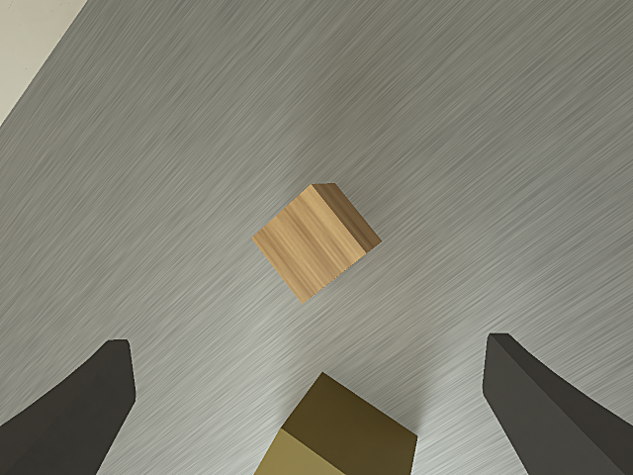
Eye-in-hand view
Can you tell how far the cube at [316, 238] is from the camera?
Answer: 5.3 inches
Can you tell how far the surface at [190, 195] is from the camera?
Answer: 6.9 inches
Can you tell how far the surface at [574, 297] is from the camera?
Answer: 5.4 inches
